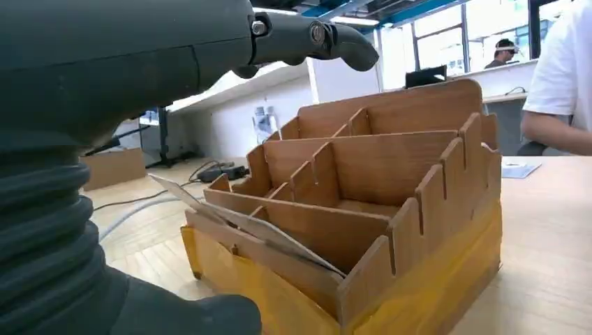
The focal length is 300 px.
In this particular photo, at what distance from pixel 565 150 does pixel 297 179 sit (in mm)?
775

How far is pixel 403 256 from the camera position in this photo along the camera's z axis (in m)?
0.136

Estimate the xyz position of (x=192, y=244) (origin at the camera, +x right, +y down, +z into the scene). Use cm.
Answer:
(-9.7, 6.3, 26.2)

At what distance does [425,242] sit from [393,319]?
0.039 metres

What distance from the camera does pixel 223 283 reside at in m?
0.230

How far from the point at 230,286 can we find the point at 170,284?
0.092 m

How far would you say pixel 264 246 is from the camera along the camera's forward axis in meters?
0.161

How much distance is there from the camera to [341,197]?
9.79 inches

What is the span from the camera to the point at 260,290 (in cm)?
17.8

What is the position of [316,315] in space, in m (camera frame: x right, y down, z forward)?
(0.006, 0.064, 0.134)

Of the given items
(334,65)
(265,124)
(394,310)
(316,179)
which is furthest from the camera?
(265,124)

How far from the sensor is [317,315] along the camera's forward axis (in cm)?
13.3

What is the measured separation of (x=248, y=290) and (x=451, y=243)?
0.124m

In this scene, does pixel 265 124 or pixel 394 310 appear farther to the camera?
pixel 265 124

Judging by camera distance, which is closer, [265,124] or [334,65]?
[334,65]

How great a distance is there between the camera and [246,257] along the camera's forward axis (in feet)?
0.600

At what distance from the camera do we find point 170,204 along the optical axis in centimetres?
60.0

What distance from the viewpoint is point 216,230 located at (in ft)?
0.698

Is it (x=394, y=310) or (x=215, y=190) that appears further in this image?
(x=215, y=190)

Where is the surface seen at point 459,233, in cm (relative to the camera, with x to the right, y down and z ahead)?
(8.8, 3.4, 16.9)

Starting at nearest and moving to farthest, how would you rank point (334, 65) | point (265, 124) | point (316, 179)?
point (316, 179) → point (334, 65) → point (265, 124)

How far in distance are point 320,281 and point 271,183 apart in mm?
200

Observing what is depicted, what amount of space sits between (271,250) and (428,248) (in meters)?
0.079
